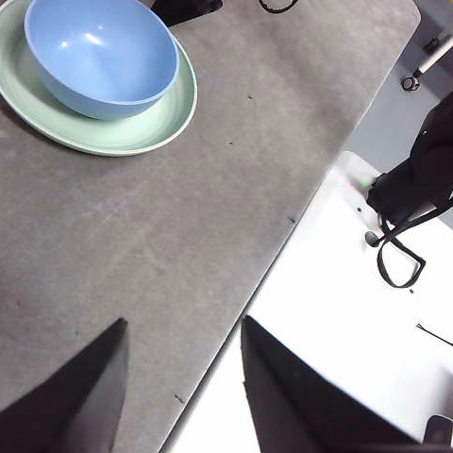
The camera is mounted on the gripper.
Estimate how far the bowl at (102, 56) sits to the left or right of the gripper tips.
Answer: 8.7 cm to the left
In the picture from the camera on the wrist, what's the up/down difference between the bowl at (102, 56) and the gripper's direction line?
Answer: 8.1 cm up
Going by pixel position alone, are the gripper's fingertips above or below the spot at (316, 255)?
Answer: below
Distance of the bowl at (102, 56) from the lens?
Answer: roughly 43.8 cm
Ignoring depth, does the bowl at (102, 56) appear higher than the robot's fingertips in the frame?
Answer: yes
